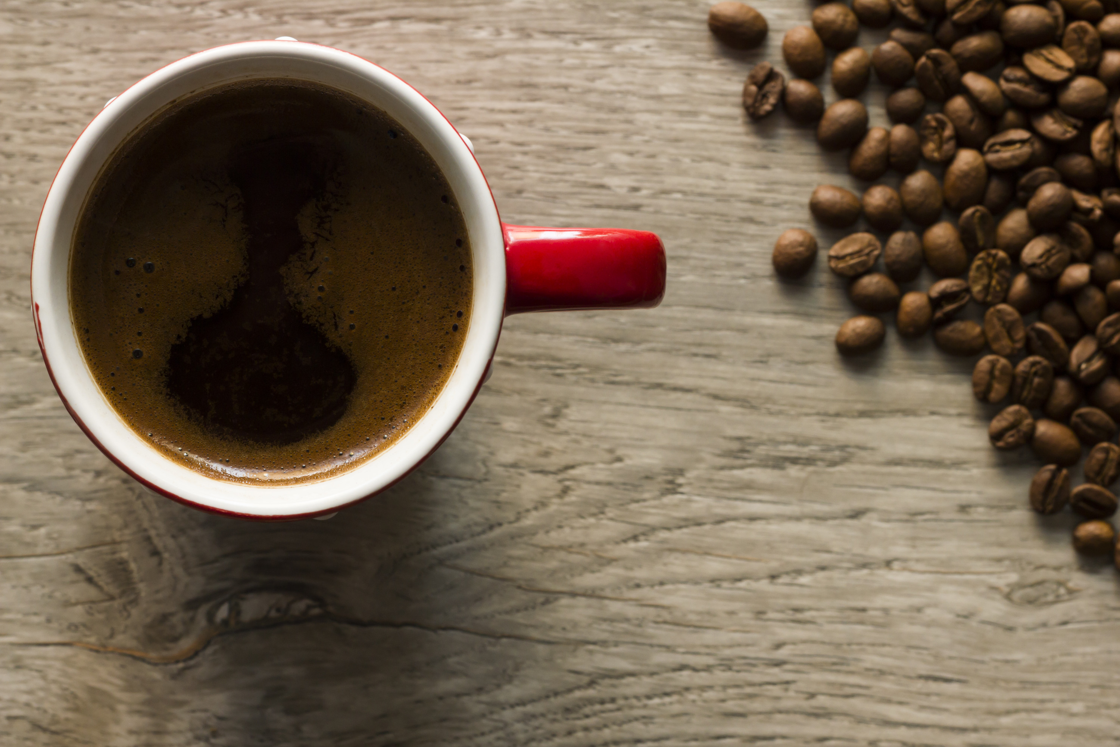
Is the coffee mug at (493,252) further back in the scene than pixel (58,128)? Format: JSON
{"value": false}
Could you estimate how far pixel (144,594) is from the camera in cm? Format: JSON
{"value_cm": 25.2}
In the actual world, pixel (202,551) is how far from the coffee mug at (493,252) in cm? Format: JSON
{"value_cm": 10.7}
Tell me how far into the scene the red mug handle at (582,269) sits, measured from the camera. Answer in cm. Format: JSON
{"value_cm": 19.5}
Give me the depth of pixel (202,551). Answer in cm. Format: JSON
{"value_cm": 25.1}
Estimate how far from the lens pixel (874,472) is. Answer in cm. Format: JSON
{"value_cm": 26.3}
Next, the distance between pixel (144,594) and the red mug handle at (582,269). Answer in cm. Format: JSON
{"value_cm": 13.3}
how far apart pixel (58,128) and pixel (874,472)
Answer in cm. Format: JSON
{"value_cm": 20.3}
